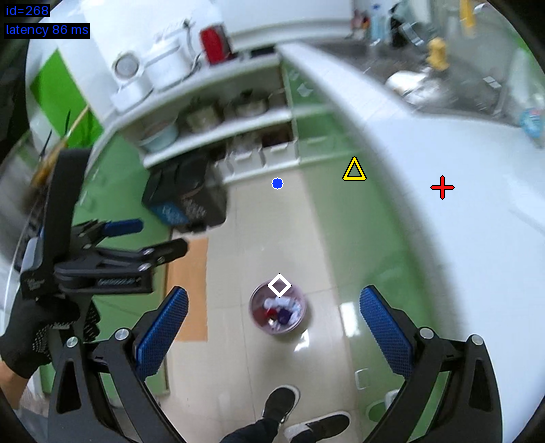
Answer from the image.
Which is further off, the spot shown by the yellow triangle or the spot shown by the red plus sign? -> the spot shown by the yellow triangle
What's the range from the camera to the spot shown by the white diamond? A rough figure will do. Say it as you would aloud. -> eighty-one centimetres
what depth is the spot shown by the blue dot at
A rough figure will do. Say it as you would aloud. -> one hundred thirty-one centimetres
